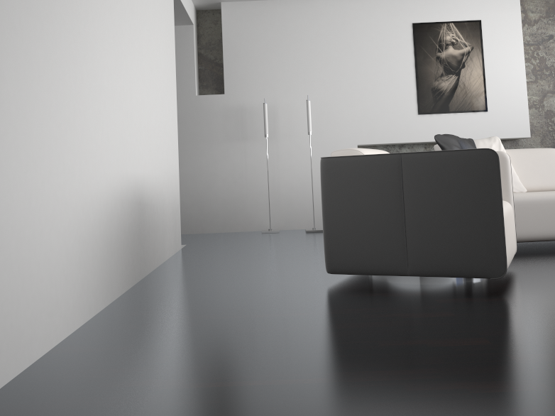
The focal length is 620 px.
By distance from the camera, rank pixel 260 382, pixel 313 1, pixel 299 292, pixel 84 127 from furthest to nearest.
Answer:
pixel 313 1
pixel 299 292
pixel 84 127
pixel 260 382

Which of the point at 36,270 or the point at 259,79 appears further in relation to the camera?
the point at 259,79

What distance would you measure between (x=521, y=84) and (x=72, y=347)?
5824 mm

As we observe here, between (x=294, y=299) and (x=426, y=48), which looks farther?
(x=426, y=48)

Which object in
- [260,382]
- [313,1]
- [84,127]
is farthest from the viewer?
[313,1]

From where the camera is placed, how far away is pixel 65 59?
2.40 m

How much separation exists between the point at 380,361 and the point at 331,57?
514 cm

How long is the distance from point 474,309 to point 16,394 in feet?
5.64

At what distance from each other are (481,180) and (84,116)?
1850 millimetres

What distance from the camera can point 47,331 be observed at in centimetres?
221

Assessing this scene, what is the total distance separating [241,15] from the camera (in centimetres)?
662

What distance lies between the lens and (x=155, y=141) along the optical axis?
13.9ft

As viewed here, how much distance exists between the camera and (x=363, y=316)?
2.57 metres

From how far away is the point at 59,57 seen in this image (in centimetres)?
234

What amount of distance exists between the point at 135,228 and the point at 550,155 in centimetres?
327

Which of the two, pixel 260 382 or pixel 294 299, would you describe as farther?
pixel 294 299

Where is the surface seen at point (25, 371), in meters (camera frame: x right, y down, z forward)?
(-0.78, 0.50, 2.00)

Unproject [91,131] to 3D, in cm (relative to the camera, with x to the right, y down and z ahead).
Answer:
(-83, -34, 275)

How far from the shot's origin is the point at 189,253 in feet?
16.2

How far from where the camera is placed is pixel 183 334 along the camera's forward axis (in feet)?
7.87

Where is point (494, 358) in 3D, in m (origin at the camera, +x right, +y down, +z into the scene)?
(0.64, 0.44, 1.95)

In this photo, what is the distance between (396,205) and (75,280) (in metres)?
1.57

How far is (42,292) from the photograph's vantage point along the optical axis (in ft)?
7.10
